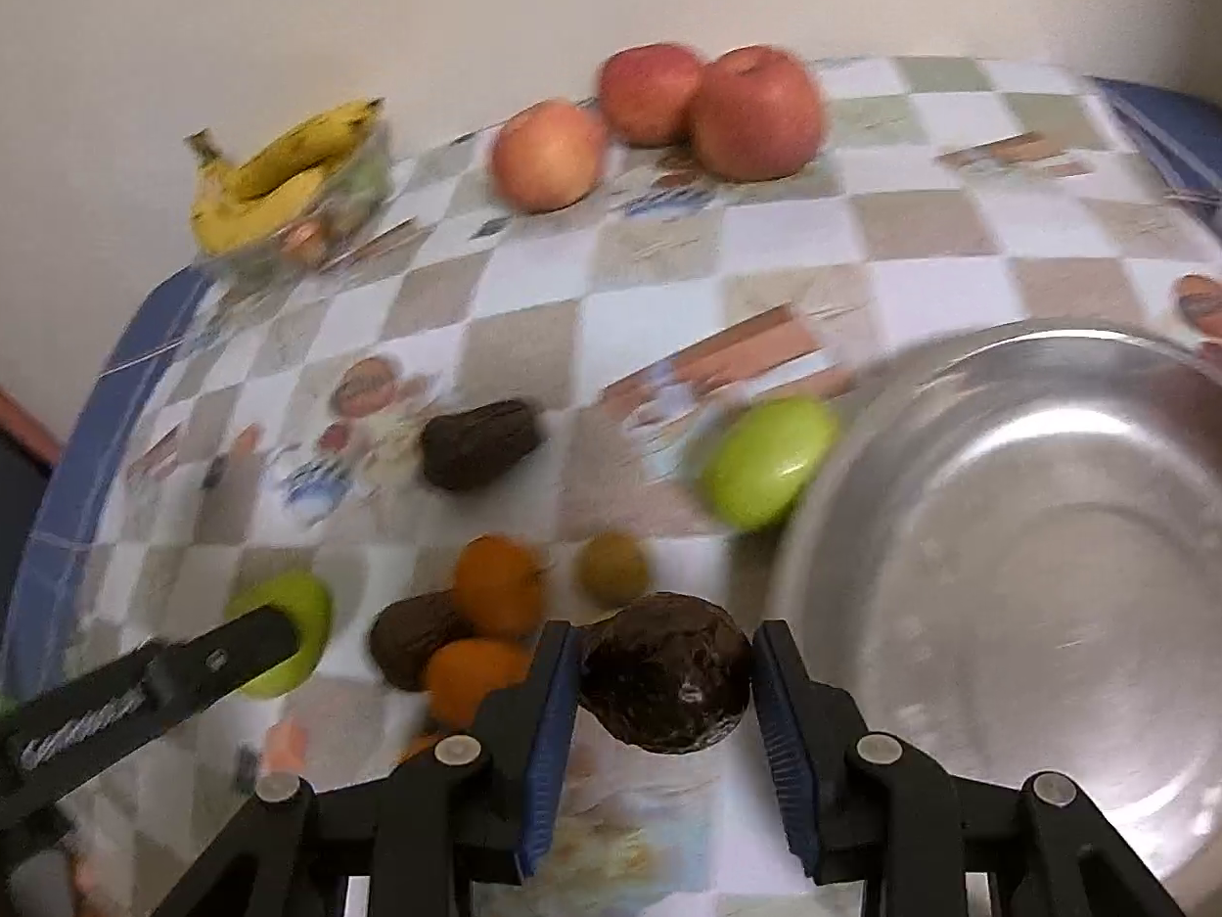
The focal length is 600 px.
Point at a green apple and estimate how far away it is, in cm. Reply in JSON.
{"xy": [768, 458], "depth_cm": 18.3}
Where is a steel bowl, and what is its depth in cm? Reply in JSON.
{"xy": [1084, 595], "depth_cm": 16.5}
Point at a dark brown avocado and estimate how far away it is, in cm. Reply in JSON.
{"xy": [668, 670], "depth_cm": 10.8}
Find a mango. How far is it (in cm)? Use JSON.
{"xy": [310, 609], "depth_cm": 17.3}
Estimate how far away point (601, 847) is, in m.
0.169
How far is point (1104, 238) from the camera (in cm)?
21.6
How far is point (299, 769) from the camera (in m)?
0.204
